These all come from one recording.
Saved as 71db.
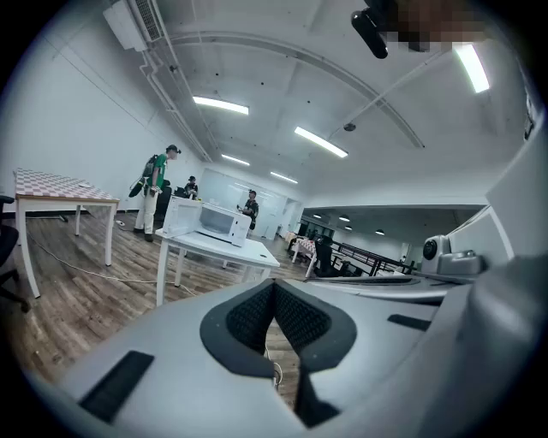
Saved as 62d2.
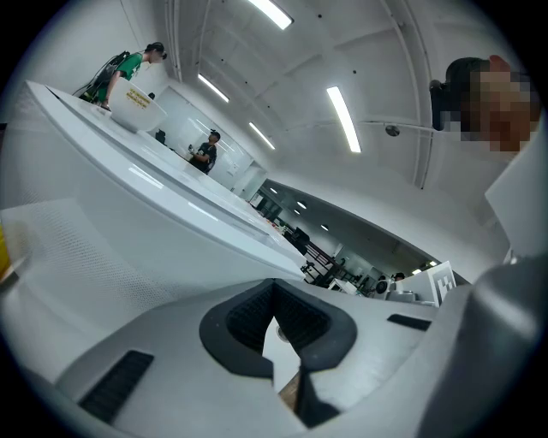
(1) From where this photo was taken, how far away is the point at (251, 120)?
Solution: about 4.40 m
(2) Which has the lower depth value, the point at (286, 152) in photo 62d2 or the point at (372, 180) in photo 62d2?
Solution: the point at (372, 180) in photo 62d2
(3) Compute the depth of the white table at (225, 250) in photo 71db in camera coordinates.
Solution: about 0.86 m
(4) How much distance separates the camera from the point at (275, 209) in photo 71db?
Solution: about 6.27 m
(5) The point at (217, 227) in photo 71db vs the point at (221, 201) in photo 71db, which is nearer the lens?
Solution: the point at (217, 227) in photo 71db
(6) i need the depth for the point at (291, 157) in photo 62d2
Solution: about 5.19 m
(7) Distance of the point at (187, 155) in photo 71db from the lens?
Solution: about 4.27 m
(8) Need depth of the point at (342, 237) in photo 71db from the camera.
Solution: about 6.69 m
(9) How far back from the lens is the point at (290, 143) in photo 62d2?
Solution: about 4.85 m
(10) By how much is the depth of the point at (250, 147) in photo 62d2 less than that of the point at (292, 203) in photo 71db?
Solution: 1.59 m
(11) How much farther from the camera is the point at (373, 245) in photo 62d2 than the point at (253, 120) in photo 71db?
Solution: 1.36 m
